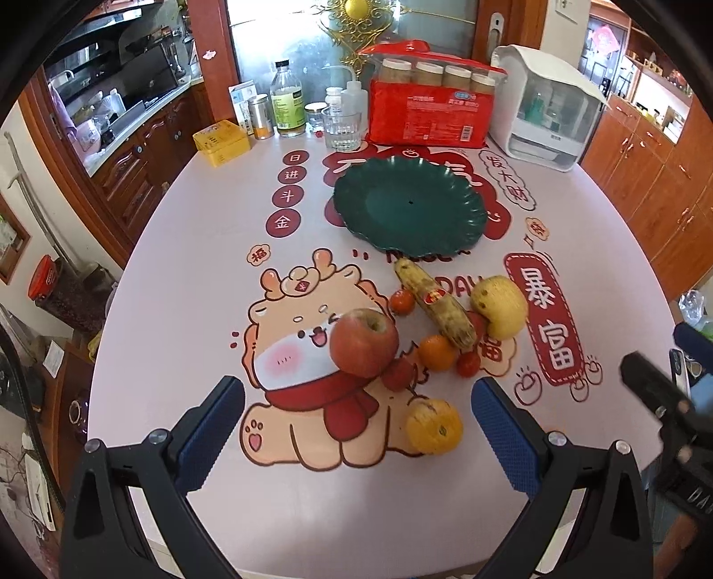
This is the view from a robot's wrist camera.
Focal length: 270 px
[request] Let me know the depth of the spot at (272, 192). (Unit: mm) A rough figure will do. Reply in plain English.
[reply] 438 mm from the camera.
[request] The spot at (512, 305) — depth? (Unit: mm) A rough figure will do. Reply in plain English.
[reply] The camera is 254 mm from the spot at (512, 305).
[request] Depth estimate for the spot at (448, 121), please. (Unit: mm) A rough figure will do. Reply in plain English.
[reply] Estimated at 463 mm.
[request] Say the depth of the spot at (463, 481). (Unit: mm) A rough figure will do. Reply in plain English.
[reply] About 221 mm from the camera.
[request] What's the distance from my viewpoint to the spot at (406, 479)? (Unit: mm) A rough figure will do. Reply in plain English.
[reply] That's 226 mm.
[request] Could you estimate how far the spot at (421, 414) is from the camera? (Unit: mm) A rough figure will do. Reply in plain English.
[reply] About 217 mm.
